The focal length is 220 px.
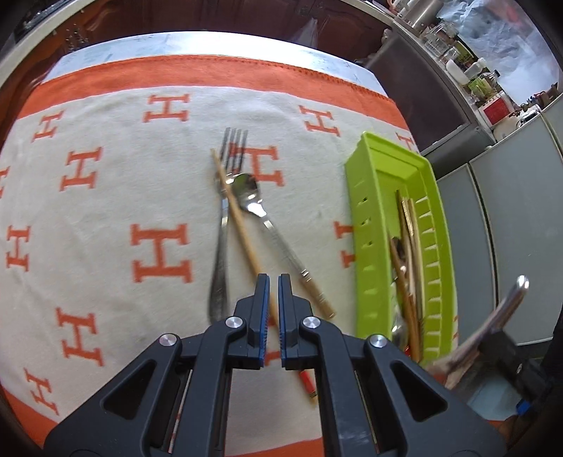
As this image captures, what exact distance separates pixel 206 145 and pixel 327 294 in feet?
0.560

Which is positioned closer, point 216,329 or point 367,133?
point 216,329

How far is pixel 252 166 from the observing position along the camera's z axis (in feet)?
0.622

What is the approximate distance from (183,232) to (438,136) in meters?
0.757

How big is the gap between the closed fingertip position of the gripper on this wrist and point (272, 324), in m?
0.051

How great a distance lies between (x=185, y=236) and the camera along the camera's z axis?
0.154 meters

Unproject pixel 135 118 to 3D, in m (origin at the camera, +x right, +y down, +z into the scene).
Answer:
(-0.142, -0.104, 0.168)

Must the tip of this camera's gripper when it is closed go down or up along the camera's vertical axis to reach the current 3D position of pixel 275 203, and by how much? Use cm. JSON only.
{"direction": "up", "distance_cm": 5.0}

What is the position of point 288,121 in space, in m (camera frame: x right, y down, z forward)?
(0.014, -0.109, 0.221)

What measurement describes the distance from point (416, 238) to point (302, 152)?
169 mm

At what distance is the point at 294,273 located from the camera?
0.171 meters

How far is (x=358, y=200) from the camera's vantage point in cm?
19.7

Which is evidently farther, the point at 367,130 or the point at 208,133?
the point at 367,130

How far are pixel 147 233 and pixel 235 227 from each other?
0.230 feet

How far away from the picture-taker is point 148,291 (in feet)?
0.436

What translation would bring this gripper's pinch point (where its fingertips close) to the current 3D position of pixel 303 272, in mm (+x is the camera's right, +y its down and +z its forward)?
(22, 7, 41)

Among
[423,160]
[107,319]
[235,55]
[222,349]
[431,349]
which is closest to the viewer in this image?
[222,349]

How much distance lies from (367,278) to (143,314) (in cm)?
18.2

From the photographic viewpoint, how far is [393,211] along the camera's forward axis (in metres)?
0.226

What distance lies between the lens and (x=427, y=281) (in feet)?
0.661

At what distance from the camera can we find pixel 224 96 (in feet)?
0.678

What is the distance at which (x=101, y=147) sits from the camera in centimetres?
14.8

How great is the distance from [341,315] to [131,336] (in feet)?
0.569

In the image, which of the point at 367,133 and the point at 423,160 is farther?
the point at 423,160

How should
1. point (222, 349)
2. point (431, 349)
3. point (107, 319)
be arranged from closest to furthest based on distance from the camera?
1. point (222, 349)
2. point (107, 319)
3. point (431, 349)

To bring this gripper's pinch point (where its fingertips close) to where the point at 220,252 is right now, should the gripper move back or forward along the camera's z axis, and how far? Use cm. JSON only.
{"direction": "forward", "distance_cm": 2.8}

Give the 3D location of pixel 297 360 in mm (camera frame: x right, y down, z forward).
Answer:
(7, 49, 64)
